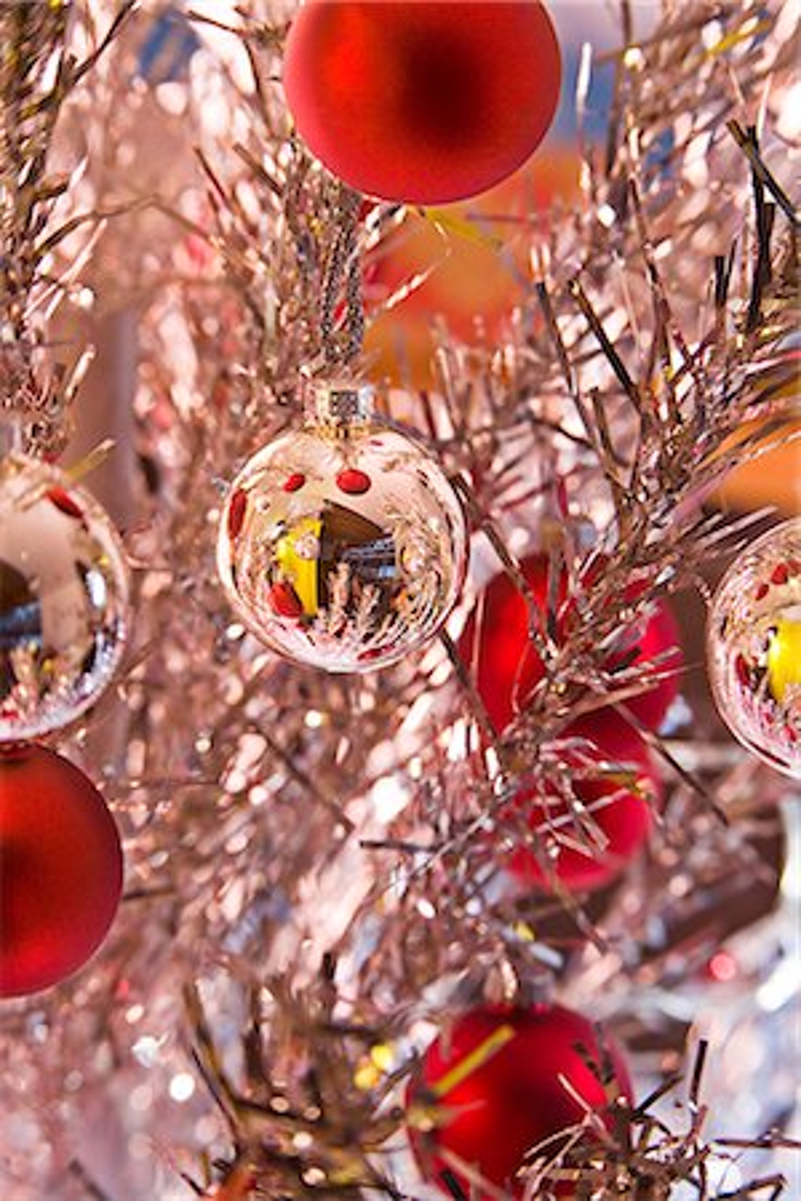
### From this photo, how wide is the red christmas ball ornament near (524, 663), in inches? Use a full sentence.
From the image, the width of the red christmas ball ornament near (524, 663) is estimated at 2.4 inches.

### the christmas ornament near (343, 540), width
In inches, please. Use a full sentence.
Measured across, the christmas ornament near (343, 540) comes to 2.3 inches.

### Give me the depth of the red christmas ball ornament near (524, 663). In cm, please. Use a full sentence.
The depth of the red christmas ball ornament near (524, 663) is 80.0 centimeters.

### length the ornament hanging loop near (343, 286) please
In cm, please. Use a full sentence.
Measured end to end, the ornament hanging loop near (343, 286) is approximately 4.4 centimeters.

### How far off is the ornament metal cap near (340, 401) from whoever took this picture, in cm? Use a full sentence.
In this image, the depth of the ornament metal cap near (340, 401) is roughly 69.7 centimeters.

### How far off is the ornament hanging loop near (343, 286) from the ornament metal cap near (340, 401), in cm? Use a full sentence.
From the ornament metal cap near (340, 401) to the ornament hanging loop near (343, 286) it is 3.9 centimeters.

